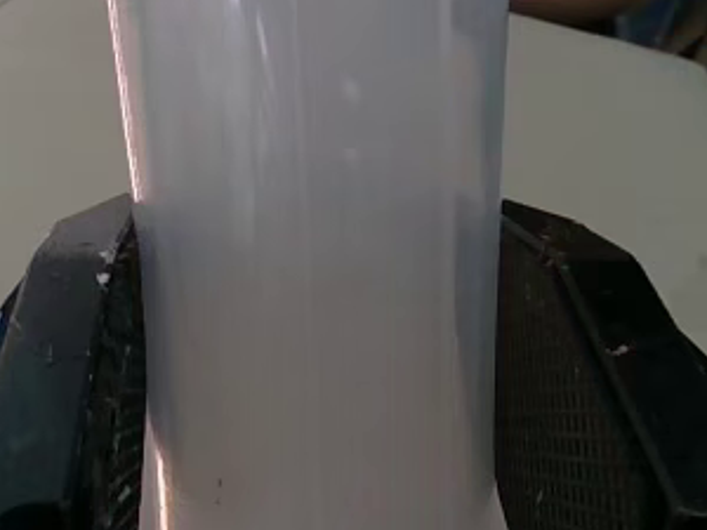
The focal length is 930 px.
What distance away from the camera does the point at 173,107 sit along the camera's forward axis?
0.081 m

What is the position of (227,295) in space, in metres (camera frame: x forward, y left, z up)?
(0.084, 0.011, -0.003)

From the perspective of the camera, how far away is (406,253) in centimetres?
8.4

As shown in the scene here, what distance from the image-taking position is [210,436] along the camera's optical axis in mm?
90

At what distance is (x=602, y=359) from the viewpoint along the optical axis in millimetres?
72

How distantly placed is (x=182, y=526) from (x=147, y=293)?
0.025m

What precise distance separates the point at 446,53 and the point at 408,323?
2.4 centimetres

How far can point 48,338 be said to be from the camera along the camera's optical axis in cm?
6.9

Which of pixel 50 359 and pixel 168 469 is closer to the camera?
pixel 50 359

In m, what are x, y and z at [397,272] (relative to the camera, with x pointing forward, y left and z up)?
(0.084, -0.004, 0.000)

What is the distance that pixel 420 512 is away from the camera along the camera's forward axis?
93mm

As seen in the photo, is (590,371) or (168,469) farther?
(168,469)

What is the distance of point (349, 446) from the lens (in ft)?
0.289

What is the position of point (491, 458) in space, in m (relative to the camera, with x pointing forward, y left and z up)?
(0.096, -0.013, -0.019)

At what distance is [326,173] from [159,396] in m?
0.029

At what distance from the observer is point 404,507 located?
0.301 ft

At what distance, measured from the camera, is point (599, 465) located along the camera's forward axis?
71 millimetres

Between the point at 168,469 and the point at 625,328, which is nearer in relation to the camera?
the point at 625,328

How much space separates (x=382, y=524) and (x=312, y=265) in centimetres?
2.7
